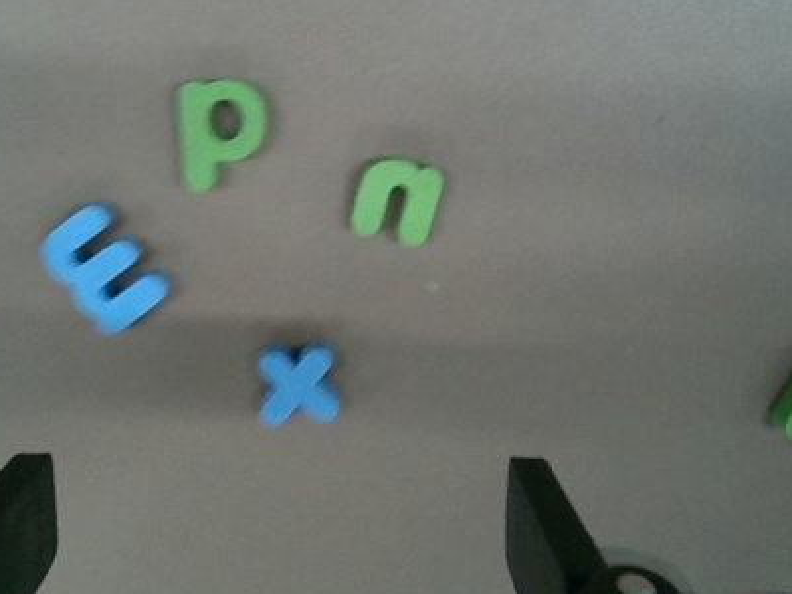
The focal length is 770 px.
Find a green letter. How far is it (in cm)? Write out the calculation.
Pixel: (206, 151)
Endpoints: (179, 135), (264, 135)
Size in pixels = 264 - 179 = 85 px
Actual size ≈ 2.5 cm
Depth = focal length · actual size / size in pixels = 770 · 2.5 / 85 = 22.6 cm
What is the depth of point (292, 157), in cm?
23.3
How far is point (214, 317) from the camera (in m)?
0.243
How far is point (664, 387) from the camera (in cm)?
25.3
